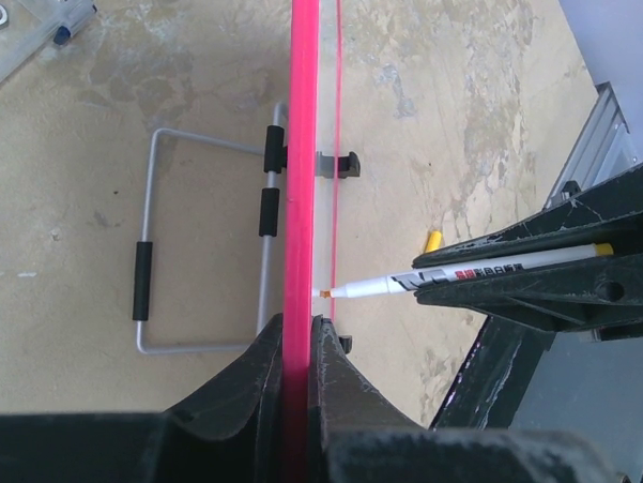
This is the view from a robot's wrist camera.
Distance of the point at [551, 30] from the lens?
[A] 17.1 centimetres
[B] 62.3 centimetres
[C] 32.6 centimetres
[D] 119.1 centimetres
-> B
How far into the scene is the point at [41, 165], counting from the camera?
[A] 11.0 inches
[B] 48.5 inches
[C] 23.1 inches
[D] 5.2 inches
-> A
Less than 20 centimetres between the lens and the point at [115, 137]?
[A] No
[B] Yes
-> A
